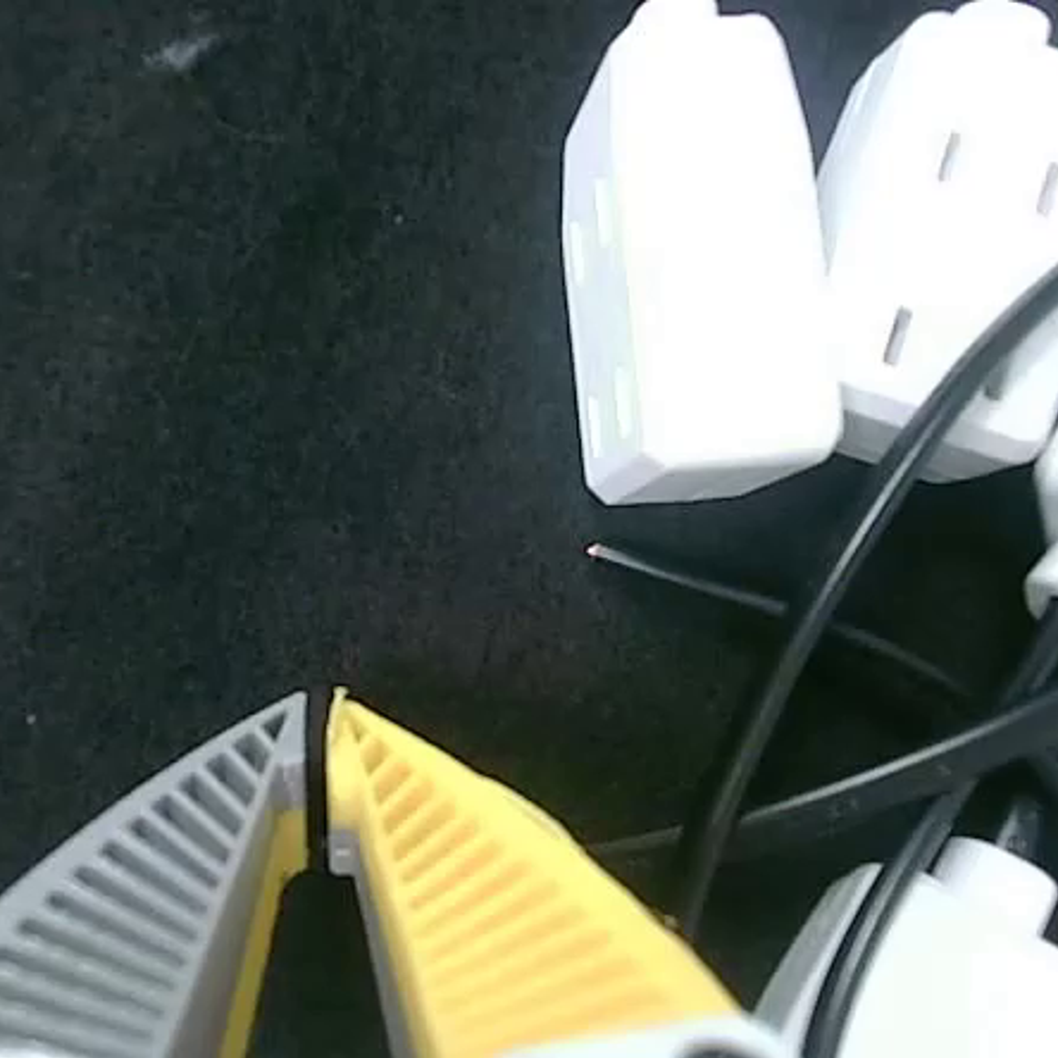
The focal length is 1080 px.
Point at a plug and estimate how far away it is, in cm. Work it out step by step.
Position in the image: (692, 232)
Opposite edges: (565, 261), (819, 235)
Size in pixels = sqrt((819 - 565)**2 + (261 - 235)**2) = 255 px
True size ~ 2.7 cm
Distance = focal length * true size / size in pixels = 1080 * 2.7 / 255 = 11.4 cm
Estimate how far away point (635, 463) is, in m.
0.109
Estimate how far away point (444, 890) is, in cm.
9.5
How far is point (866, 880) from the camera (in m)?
0.113
